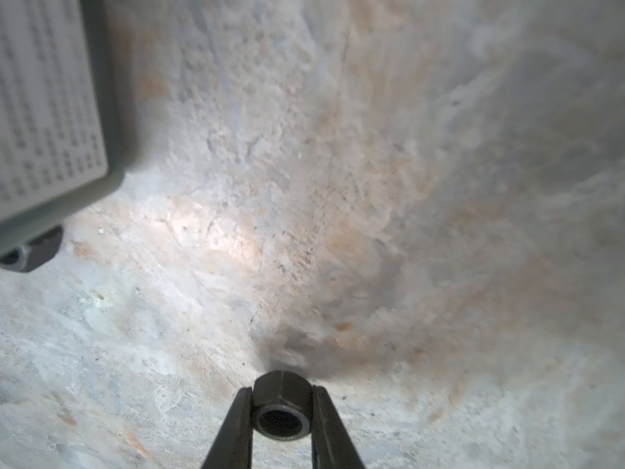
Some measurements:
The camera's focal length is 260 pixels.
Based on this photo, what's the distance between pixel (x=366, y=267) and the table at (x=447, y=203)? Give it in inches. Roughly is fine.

1 in

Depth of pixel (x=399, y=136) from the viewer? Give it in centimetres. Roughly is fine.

6 cm

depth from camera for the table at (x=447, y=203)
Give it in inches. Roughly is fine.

3 in

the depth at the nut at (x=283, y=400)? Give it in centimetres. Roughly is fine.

8 cm

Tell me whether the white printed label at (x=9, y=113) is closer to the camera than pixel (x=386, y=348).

Yes

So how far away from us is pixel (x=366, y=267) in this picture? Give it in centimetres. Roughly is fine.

8 cm

